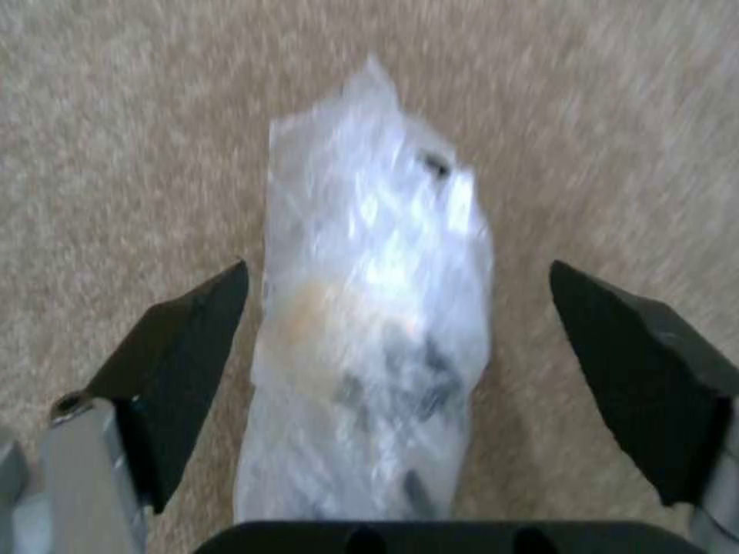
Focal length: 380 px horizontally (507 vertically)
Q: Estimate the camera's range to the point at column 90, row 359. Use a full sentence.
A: In camera coordinates, the point at column 90, row 359 has a depth of 0.25 m.
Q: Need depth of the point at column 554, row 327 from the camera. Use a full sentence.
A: From the lens, the point at column 554, row 327 is about 0.26 m away.
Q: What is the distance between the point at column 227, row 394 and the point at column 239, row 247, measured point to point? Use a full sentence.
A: The point at column 227, row 394 and the point at column 239, row 247 are 0.08 m apart.
